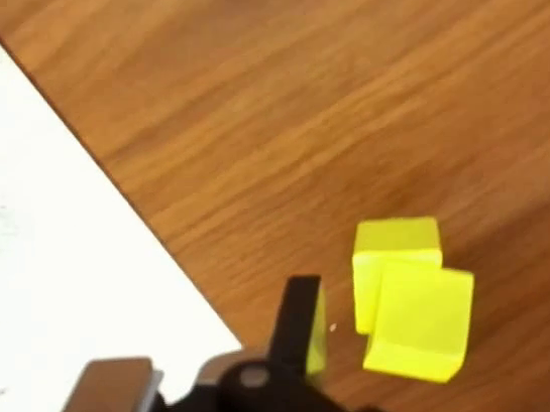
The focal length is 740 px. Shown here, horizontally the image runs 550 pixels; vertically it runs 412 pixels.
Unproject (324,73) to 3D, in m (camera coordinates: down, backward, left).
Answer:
(-0.046, -0.255, -0.017)

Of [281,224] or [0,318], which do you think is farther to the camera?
[0,318]

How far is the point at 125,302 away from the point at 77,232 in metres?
0.13

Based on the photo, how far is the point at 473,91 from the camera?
0.811ft

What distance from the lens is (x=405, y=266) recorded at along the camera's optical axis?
23.7 centimetres

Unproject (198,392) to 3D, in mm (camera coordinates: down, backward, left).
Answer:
(30, -121, 12)

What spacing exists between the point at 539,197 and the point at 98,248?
998 millimetres

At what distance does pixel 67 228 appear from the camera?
118.2 cm

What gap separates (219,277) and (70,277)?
0.96 meters

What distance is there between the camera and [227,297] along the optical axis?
29.3 centimetres

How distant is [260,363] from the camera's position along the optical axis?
4.66 inches

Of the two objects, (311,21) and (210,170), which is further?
(210,170)

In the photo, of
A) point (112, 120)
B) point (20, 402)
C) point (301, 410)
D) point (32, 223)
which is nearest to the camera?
point (301, 410)

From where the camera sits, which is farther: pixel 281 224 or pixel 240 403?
pixel 281 224

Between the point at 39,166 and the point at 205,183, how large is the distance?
0.93 m

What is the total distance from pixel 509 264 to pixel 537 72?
0.07 m

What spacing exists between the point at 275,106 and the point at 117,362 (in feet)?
0.51

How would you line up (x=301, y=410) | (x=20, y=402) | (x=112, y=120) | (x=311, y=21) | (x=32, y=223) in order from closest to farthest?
(x=301, y=410) → (x=311, y=21) → (x=112, y=120) → (x=32, y=223) → (x=20, y=402)

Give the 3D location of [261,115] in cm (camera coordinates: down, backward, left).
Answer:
(-3.2, -26.5, 0.4)

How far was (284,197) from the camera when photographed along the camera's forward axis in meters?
0.27

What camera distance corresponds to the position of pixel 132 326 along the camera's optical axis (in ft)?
4.01

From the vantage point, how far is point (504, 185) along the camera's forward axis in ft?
0.84

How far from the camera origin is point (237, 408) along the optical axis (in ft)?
0.36
